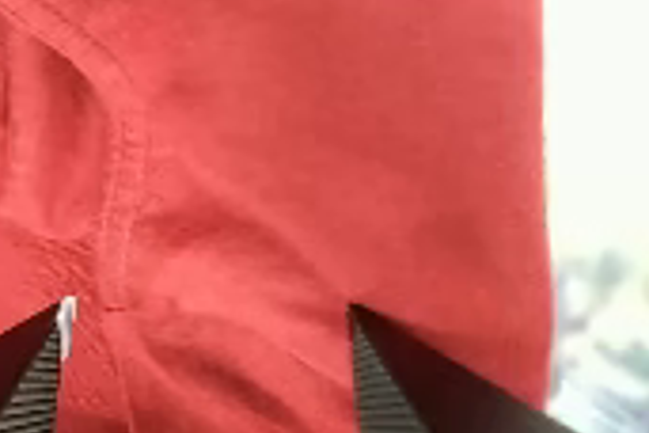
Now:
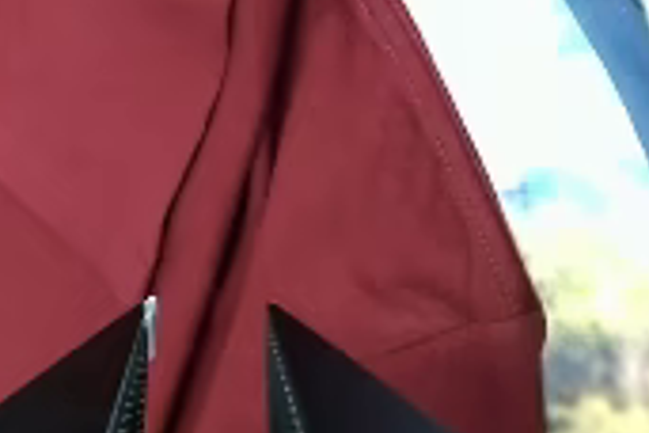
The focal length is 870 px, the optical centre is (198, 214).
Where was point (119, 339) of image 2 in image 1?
on the gripper
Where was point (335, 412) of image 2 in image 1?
on the gripper
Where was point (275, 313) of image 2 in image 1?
on the gripper
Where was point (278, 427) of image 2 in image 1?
on the gripper
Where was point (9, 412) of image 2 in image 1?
on the gripper
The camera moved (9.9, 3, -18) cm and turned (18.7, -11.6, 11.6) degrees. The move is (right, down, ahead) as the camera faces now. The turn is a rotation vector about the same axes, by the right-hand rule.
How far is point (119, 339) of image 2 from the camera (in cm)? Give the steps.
Match in image 1: it moves with the camera, so can't triangulate
Estimated depth ≈ 17.4 cm
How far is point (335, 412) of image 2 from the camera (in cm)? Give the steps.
Match in image 1: it moves with the camera, so can't triangulate
Estimated depth ≈ 14.2 cm
